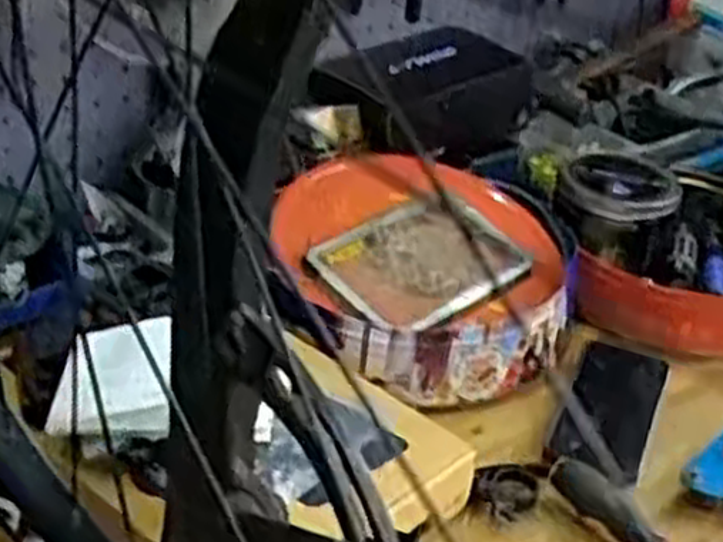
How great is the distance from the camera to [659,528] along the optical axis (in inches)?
30.58

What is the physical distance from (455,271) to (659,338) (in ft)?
0.68

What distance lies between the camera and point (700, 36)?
1.45 metres

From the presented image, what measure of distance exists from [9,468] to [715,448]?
1.919 ft

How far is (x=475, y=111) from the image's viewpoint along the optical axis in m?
1.22

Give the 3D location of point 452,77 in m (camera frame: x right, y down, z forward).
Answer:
(0.102, -0.216, 1.198)

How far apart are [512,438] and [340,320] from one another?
175 mm

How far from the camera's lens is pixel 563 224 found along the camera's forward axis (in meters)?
1.05

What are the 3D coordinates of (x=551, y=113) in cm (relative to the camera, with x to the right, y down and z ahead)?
(22.1, -18.3, 124.1)

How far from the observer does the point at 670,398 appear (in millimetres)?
972

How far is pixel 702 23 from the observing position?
57.48 inches

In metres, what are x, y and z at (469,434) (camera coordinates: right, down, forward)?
(0.089, 0.135, 0.884)

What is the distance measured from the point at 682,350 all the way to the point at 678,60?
0.59m

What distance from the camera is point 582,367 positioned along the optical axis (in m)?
0.96

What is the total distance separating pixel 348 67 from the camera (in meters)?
1.16

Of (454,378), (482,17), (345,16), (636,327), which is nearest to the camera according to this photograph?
(454,378)

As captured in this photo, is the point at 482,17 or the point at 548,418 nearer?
the point at 548,418

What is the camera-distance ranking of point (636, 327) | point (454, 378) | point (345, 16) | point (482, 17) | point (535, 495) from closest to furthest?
point (535, 495) < point (454, 378) < point (636, 327) < point (345, 16) < point (482, 17)

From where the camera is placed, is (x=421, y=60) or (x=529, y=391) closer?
(x=529, y=391)

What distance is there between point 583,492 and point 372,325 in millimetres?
210

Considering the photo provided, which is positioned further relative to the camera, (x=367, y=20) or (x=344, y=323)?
(x=367, y=20)

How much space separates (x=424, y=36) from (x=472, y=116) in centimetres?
10.8

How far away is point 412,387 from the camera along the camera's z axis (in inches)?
35.10
